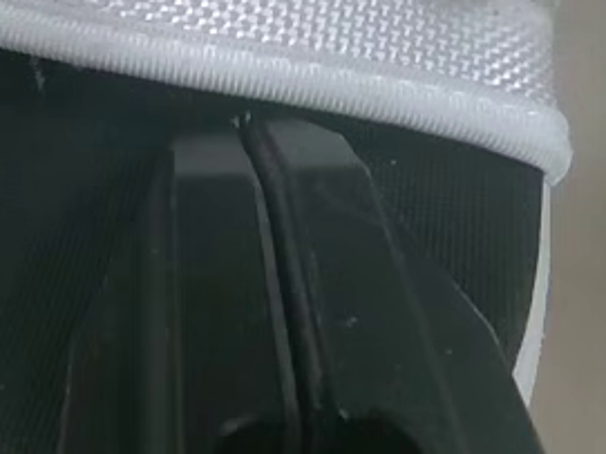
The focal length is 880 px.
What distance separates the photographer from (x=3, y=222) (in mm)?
98

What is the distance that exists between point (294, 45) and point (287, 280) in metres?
0.04

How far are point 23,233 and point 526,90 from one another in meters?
0.06

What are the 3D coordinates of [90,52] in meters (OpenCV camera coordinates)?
(-0.025, -0.020, 0.099)

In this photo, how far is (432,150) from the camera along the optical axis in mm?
109

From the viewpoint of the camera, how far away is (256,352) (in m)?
0.06

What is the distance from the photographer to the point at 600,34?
0.14 meters

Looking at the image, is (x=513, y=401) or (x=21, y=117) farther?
(x=21, y=117)

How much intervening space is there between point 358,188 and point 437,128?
0.105 ft

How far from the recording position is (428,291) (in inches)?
2.66

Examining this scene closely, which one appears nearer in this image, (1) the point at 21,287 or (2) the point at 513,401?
(2) the point at 513,401

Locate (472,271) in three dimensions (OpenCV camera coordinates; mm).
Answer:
(19, 5, 105)

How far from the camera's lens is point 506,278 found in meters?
0.11

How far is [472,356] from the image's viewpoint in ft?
0.21

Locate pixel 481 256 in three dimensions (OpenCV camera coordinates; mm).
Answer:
(20, 3, 106)

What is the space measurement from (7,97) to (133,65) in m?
0.02

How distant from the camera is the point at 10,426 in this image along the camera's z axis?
85 millimetres

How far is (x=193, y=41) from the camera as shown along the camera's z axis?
10.0cm

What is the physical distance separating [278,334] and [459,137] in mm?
53
